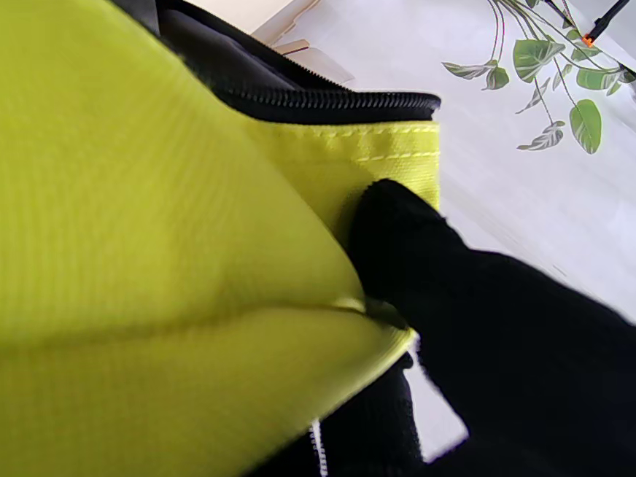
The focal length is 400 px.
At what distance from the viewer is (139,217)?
0.06m

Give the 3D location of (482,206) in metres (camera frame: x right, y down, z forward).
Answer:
(0.259, -0.051, 0.648)

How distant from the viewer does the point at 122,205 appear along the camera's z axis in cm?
6.0

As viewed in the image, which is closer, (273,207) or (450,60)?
(273,207)

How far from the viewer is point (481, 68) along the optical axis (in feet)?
2.52

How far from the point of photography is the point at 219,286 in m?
0.07

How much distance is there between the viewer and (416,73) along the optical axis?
2.406 feet

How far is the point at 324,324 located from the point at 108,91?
0.06 metres

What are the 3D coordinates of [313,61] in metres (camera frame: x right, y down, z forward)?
(-0.010, -0.306, 0.688)

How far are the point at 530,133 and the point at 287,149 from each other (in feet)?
2.55

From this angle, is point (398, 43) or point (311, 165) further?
point (398, 43)

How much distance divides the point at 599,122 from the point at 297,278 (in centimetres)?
91.7

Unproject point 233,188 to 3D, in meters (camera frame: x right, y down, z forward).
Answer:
(-0.016, -0.009, 0.072)

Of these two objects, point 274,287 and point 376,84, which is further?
point 376,84

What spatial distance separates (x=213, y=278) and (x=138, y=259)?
0.043 feet

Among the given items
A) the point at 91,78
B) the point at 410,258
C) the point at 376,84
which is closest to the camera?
the point at 91,78

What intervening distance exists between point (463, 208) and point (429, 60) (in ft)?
1.01

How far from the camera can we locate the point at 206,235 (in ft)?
0.23

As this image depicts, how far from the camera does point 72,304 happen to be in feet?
0.18

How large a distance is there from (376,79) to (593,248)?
0.45 m

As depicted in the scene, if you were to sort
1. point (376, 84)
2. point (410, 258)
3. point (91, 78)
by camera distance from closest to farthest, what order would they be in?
point (91, 78), point (410, 258), point (376, 84)

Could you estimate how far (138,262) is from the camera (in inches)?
2.41

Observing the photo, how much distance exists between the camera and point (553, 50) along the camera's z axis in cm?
80.8
